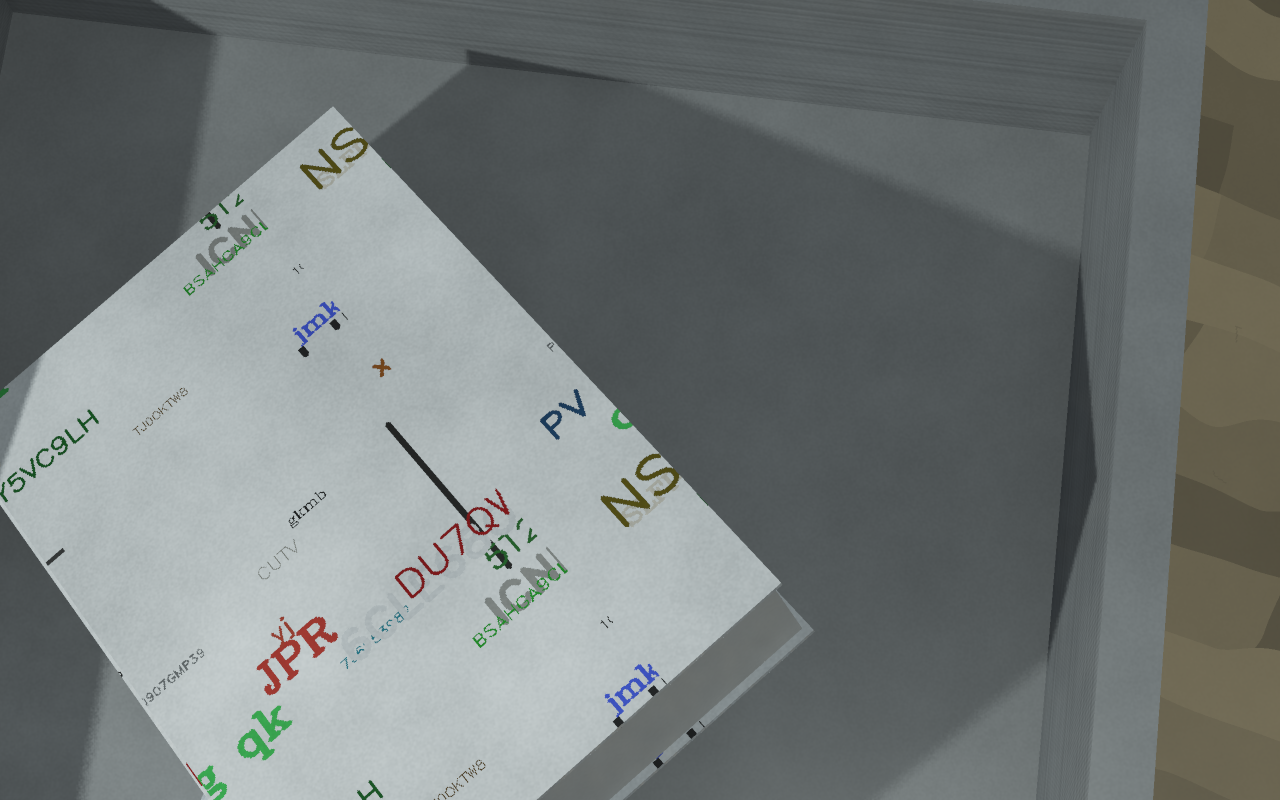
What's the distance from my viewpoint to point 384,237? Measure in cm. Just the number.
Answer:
55.8
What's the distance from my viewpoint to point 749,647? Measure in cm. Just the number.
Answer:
50.4
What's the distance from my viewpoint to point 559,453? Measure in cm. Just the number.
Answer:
51.9
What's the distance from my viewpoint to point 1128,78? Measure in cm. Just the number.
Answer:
56.5
